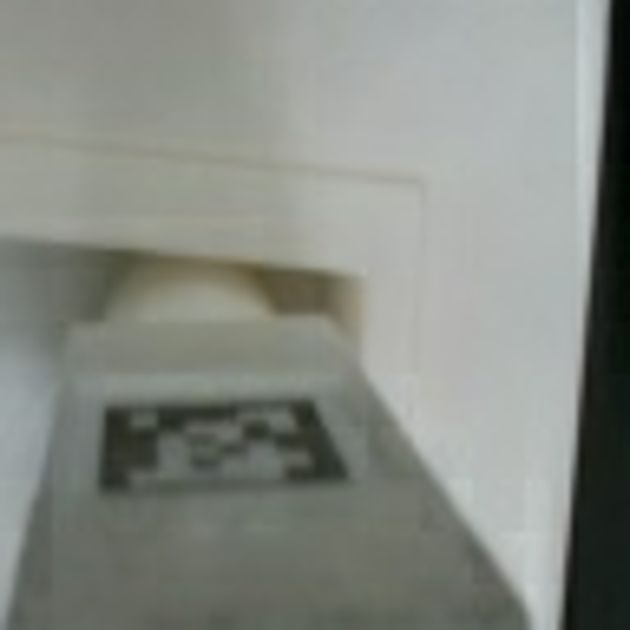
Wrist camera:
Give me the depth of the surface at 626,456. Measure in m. 0.165 meters or so.
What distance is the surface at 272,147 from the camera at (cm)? It's 12.3 centimeters away.
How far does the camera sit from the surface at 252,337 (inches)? Approximately 4.9 inches.
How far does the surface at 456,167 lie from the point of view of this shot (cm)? Close to 12.7 centimeters.
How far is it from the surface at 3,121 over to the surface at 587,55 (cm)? The distance is about 6.9 centimeters.
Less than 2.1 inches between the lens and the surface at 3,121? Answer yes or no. no
